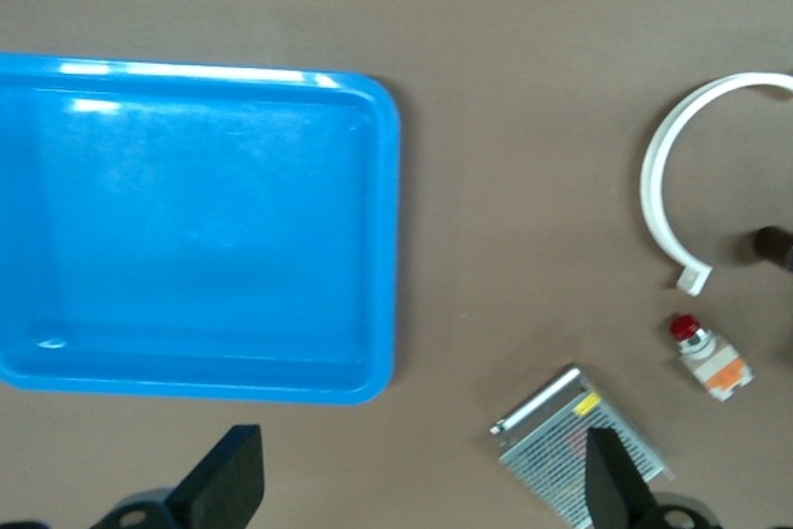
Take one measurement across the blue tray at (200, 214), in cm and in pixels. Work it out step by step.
Actual size ≈ 26.4 cm
Opposite edges: (187, 396), (203, 65)
Size in pixels = √((203 - 187)² + (396 - 65)²) = 331 px
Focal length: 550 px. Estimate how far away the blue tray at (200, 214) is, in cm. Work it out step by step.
Depth = focal length · actual size / size in pixels = 550 · 26.4 / 331 = 43.9 cm
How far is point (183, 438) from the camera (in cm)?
50.1
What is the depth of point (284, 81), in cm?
38.6
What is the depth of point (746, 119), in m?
0.435
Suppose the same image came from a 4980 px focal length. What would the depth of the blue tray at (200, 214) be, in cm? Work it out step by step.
Depth = focal length · actual size / size in pixels = 4980 · 26.4 / 331 = 397.2 cm
